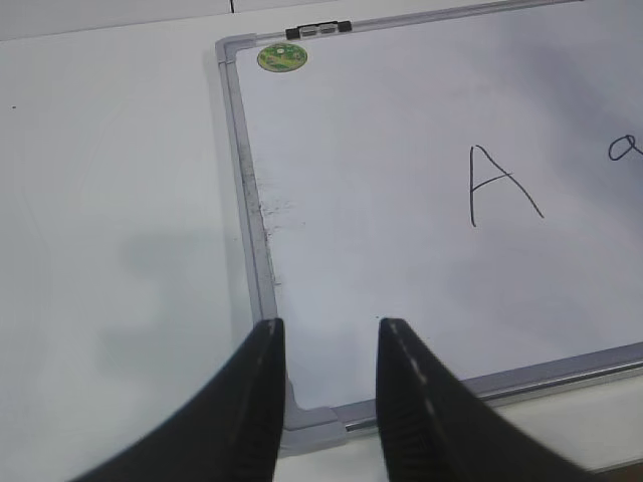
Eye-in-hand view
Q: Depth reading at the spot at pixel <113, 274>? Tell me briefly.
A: It's about 38.4cm away.
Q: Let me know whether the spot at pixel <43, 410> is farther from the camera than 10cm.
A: Yep.
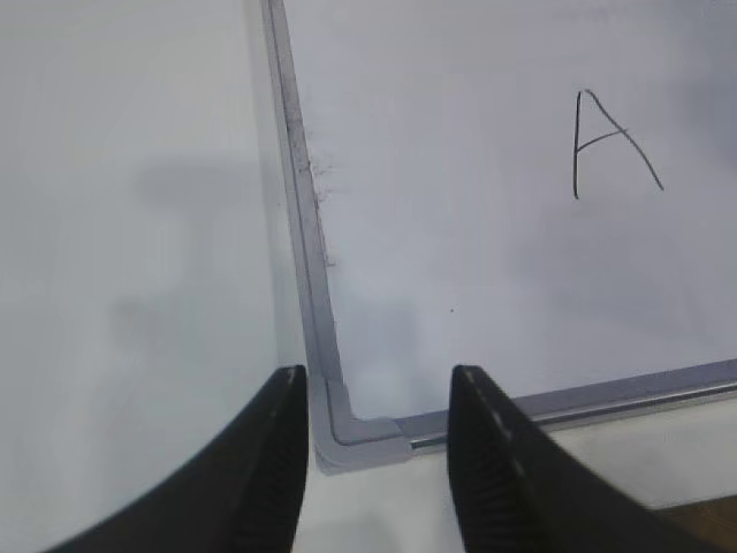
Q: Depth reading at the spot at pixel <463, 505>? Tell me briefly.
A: It's about 10.5cm away.
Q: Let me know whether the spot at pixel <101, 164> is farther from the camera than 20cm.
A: Yep.
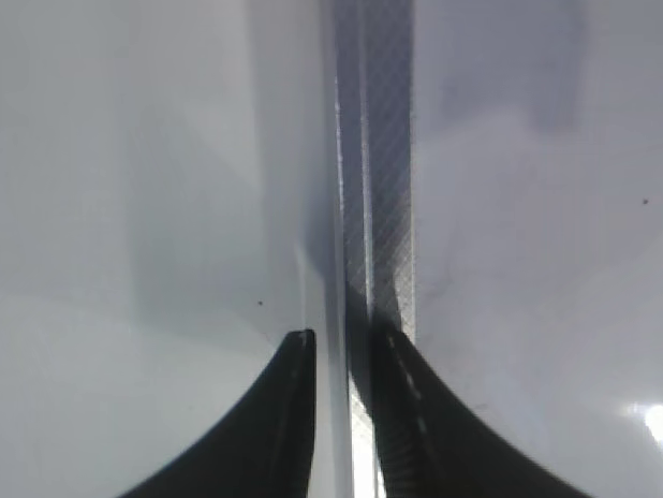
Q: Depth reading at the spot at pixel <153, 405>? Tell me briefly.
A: It's about 13.6cm away.
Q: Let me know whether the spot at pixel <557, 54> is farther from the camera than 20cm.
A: Nope.
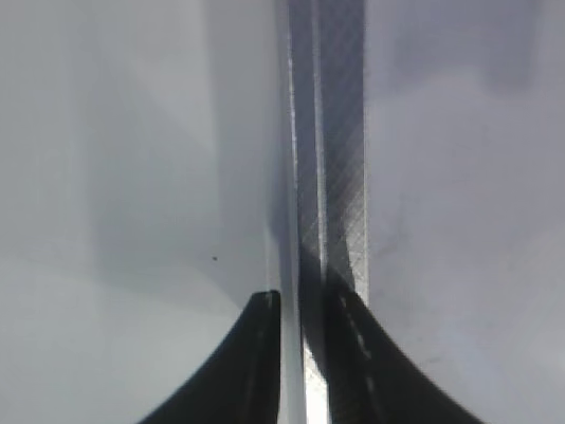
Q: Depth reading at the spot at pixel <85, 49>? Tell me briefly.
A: It's about 11.2cm away.
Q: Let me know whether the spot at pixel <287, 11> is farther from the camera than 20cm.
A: Nope.
